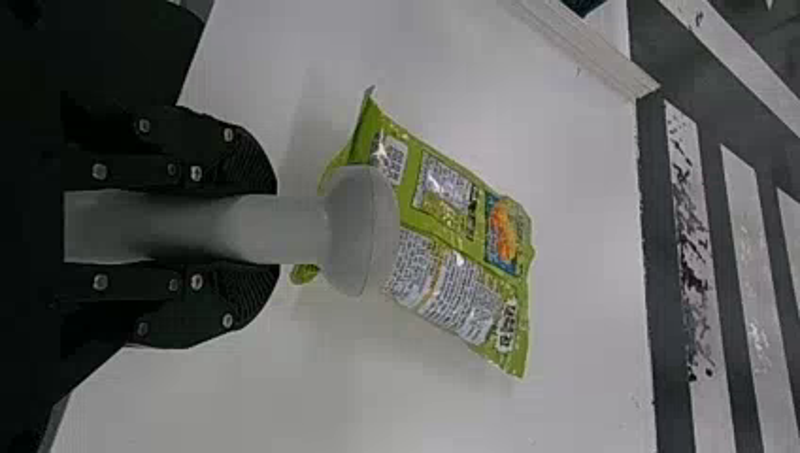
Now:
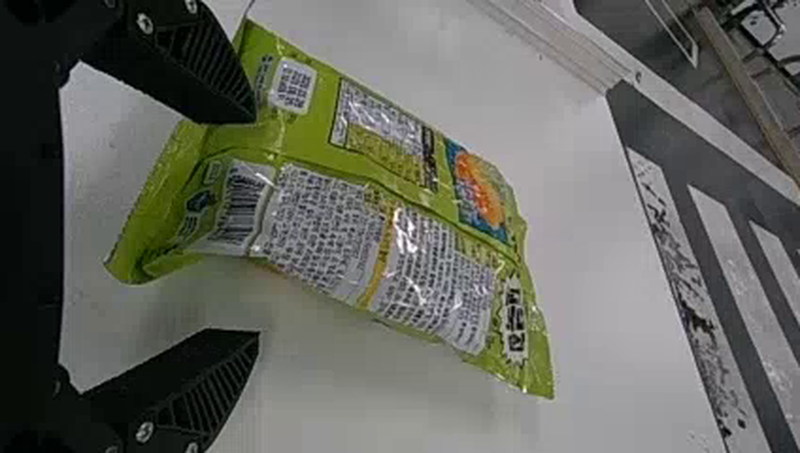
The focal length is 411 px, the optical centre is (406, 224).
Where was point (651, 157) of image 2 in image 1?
[689, 113]
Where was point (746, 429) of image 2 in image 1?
[711, 377]
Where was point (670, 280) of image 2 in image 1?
[677, 240]
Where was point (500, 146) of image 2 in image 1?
[528, 168]
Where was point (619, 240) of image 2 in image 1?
[611, 247]
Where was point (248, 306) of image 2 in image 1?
[352, 304]
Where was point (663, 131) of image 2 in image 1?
[710, 84]
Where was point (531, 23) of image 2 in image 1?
[575, 40]
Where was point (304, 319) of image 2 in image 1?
[383, 313]
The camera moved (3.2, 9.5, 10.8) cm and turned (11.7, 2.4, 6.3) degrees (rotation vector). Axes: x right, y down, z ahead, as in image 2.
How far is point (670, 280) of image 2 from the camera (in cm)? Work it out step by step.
Match in image 1: (677, 240)
Lens distortion: small
With the camera's turn undone = (677, 240) rotated by (-11.7, -2.4, -6.3) degrees = (663, 295)
Disparity in y = 295 - 280 = 15 px
Pixels from centre = 295 - 224 = 71 px
Depth = (focal length · move down - pixels from centre · move ahead) / disparity = (411 · 9.5 - 71 · 10.8) / 15 = (3904.5 - 766.8) / 15 = 3137.7 / 15 = 209.2 cm
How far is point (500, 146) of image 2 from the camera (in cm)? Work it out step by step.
Match in image 1: (528, 168)
Lens distortion: small
With the camera's turn undone = (528, 168) rotated by (-11.7, -2.4, -6.3) degrees = (506, 240)
Disparity in y = 240 - 146 = 94 px
Pixels from centre = 240 - 224 = 16 px
Depth = (focal length · move down - pixels from centre · move ahead) / disparity = (411 · 9.5 - 16 · 10.8) / 94 = (3904.5 - 172.8) / 94 = 3731.7 / 94 = 39.7 cm
